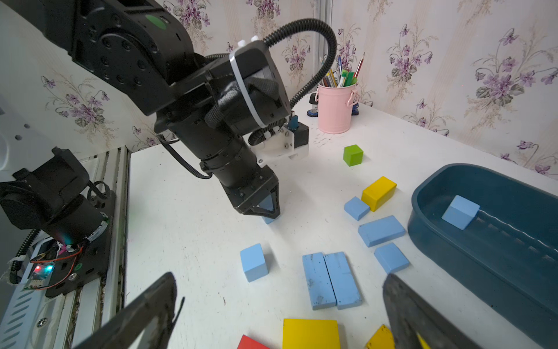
Operator: Starting your eye at the block at pixel (347, 296) in the image and moving it to the small blue cube at pixel (254, 267), does your gaze move right or left?
Robot: left
Operator: Is the x-value of the block at pixel (347, 296) larger than that of the small blue cube at pixel (254, 267) in the image?
Robot: yes
